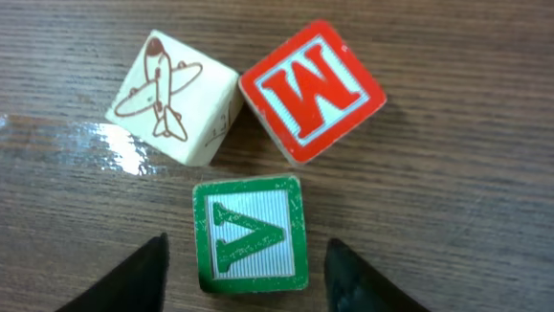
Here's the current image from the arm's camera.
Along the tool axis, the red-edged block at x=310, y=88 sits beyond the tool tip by 1.1 cm.
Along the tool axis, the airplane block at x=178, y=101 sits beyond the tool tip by 1.3 cm.
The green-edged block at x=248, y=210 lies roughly 1.9 cm from the fingertips.
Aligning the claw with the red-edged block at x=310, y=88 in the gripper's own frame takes 1.7 cm right and 4.8 cm up.
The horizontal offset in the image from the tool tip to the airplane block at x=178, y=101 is 1.9 cm left.
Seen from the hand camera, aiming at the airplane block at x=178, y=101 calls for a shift up.
